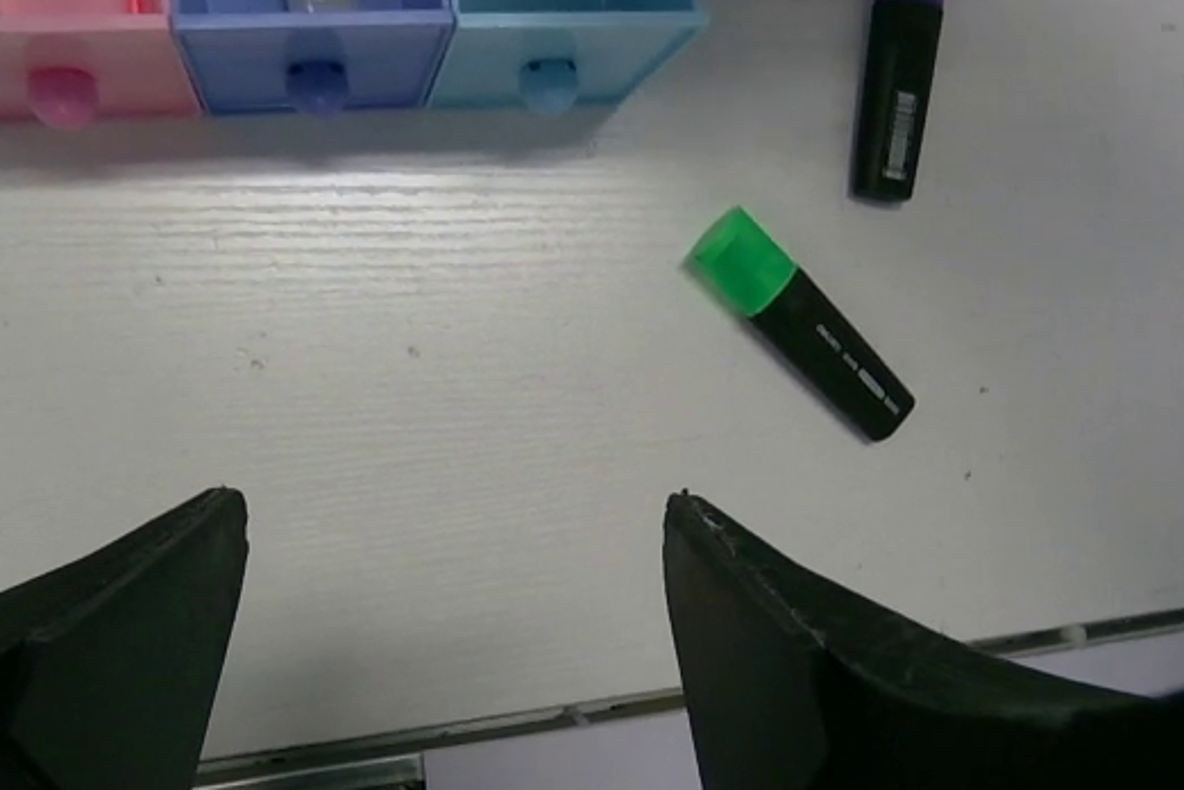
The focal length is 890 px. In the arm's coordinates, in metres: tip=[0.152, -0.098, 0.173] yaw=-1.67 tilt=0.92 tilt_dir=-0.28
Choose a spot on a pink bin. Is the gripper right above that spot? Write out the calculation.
Pink bin: at (26, 51)
Spot straight below the gripper: (362, 466)
Gap right in the picture ~ -0.095 m
Gap up in the picture ~ 0.112 m
Picture right, in the arm's axes = (cos(yaw), sin(yaw)) = (cos(-1.67), sin(-1.67)) = (-0.099, -0.995)
Picture up, in the arm's axes = (-sin(yaw), cos(yaw)) = (0.995, -0.099)
Move = gap right * picture right + gap up * picture up = -0.095 * (-0.099, -0.995) + 0.112 * (0.995, -0.099) = (0.121, 0.083) m
Goal = tip + move = (0.152, -0.098) + (0.121, 0.083) = (0.273, -0.015) m
Length of the move = sqrt(0.121**2 + 0.083**2) = 0.147 m
Lined up (within 0.02 m)? 0.147 >= 0.02, so no
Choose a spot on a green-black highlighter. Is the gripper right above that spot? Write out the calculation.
Green-black highlighter: at (806, 321)
Spot straight below the gripper: (362, 466)
Gap right in the picture ~ 0.160 m
Gap up in the picture ~ 0.053 m
Picture right, in the arm's axes = (cos(yaw), sin(yaw)) = (cos(-1.67), sin(-1.67)) = (-0.099, -0.995)
Picture up, in the arm's axes = (-sin(yaw), cos(yaw)) = (0.995, -0.099)
Move = gap right * picture right + gap up * picture up = 0.160 * (-0.099, -0.995) + 0.053 * (0.995, -0.099) = (0.037, -0.164) m
Goal = tip + move = (0.152, -0.098) + (0.037, -0.164) = (0.189, -0.262) m
Length of the move = sqrt(0.037**2 + (-0.164)**2) = 0.168 m
Lined up (within 0.02 m)? 0.168 >= 0.02, so no
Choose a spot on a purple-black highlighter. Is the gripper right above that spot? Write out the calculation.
Purple-black highlighter: at (901, 62)
Spot straight below the gripper: (362, 466)
Gap right in the picture ~ 0.198 m
Gap up in the picture ~ 0.151 m
Picture right, in the arm's axes = (cos(yaw), sin(yaw)) = (cos(-1.67), sin(-1.67)) = (-0.099, -0.995)
Picture up, in the arm's axes = (-sin(yaw), cos(yaw)) = (0.995, -0.099)
Move = gap right * picture right + gap up * picture up = 0.198 * (-0.099, -0.995) + 0.151 * (0.995, -0.099) = (0.131, -0.212) m
Goal = tip + move = (0.152, -0.098) + (0.131, -0.212) = (0.283, -0.310) m
Length of the move = sqrt(0.131**2 + (-0.212)**2) = 0.249 m
Lined up (within 0.02 m)? 0.249 >= 0.02, so no
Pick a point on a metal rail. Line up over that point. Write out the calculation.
Metal rail: at (457, 732)
Spot straight below the gripper: (362, 466)
Gap right in the picture ~ 0.035 m
Gap up in the picture ~ -0.096 m
Picture right, in the arm's axes = (cos(yaw), sin(yaw)) = (cos(-1.67), sin(-1.67)) = (-0.099, -0.995)
Picture up, in the arm's axes = (-sin(yaw), cos(yaw)) = (0.995, -0.099)
Move = gap right * picture right + gap up * picture up = 0.035 * (-0.099, -0.995) + (-0.096) * (0.995, -0.099) = (-0.099, -0.025) m
Goal = tip + move = (0.152, -0.098) + (-0.099, -0.025) = (0.053, -0.123) m
Length of the move = sqrt((-0.099)**2 + (-0.025)**2) = 0.102 m
Lined up before moving (within 0.02 m)? 0.102 >= 0.02, so no
